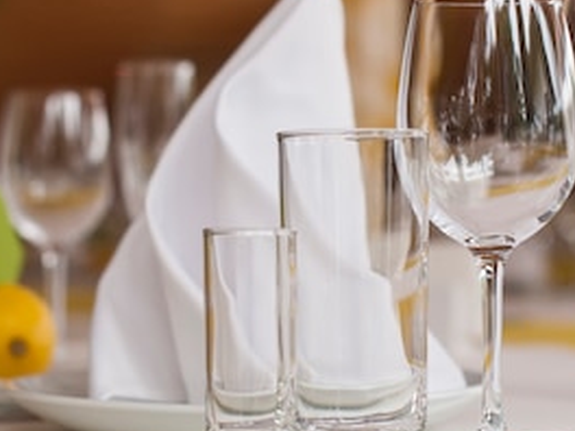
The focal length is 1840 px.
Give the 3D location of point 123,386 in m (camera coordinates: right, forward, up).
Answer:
(-0.11, 1.27, -0.12)

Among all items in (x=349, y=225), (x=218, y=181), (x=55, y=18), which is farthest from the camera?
(x=55, y=18)

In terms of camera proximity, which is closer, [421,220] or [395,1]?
[421,220]

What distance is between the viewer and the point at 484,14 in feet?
3.42

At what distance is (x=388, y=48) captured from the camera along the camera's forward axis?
3302 millimetres

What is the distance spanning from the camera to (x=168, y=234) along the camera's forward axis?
1288 millimetres

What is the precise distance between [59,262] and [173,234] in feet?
2.06

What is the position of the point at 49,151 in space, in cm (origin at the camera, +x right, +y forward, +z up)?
(-23, 176, 6)

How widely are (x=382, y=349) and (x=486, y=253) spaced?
0.40 ft

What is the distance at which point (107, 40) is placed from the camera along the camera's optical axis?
40.3ft

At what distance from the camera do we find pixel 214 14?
488 inches

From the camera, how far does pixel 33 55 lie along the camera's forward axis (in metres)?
12.1

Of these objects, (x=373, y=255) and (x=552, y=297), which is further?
(x=552, y=297)

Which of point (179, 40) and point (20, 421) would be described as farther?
point (179, 40)

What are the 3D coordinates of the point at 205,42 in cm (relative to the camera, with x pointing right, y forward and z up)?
(-55, 1232, 116)

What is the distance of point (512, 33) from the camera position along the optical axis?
104 centimetres

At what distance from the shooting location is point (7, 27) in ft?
39.5

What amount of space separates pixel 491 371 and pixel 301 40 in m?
0.33

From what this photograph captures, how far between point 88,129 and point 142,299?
1.70 feet

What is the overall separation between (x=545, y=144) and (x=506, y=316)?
69.5 inches

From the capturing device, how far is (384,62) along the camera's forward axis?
3.28 metres

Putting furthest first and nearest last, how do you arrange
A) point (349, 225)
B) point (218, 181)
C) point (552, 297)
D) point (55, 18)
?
point (55, 18) > point (552, 297) > point (218, 181) > point (349, 225)

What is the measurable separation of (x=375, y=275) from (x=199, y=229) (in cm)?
33
